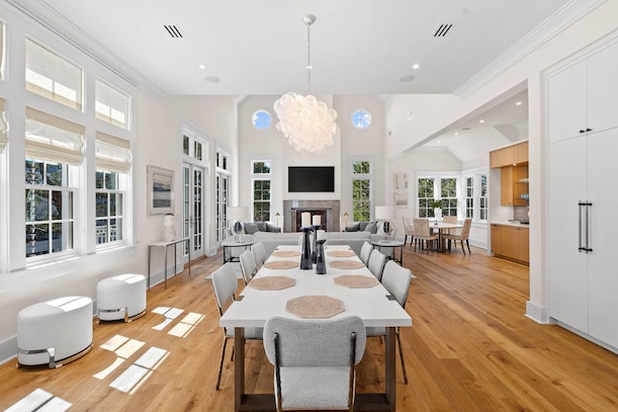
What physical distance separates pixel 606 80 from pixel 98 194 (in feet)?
16.8

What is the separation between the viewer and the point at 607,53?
232 centimetres

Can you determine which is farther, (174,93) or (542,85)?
(174,93)

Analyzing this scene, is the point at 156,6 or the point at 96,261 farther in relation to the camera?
the point at 96,261

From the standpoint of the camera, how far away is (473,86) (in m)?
4.13

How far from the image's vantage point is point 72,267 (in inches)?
116

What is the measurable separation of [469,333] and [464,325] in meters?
0.20

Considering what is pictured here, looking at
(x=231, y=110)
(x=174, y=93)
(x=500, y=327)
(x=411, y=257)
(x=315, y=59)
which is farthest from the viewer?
(x=231, y=110)

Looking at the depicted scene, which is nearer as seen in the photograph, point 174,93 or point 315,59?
point 315,59

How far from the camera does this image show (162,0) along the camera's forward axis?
244 cm

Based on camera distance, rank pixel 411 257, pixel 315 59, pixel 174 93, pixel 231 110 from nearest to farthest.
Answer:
pixel 315 59 < pixel 174 93 < pixel 411 257 < pixel 231 110

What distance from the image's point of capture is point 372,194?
31.9 feet

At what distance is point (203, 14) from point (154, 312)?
3145 mm

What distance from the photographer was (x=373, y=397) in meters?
1.81

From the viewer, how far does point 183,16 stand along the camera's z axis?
2.67 m

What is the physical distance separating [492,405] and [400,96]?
7757 millimetres

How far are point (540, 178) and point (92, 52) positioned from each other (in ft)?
16.3

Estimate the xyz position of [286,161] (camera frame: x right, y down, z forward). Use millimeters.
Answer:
(-701, -1424, 9328)

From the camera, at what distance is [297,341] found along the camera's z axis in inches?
49.6

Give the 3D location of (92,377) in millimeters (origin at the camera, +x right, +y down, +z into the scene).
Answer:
(-1548, 1224, 2123)

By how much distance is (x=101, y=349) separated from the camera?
252 centimetres

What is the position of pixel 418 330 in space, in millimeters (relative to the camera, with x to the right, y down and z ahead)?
(1073, 1218, 2858)

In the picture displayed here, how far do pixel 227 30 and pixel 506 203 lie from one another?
6.53 m
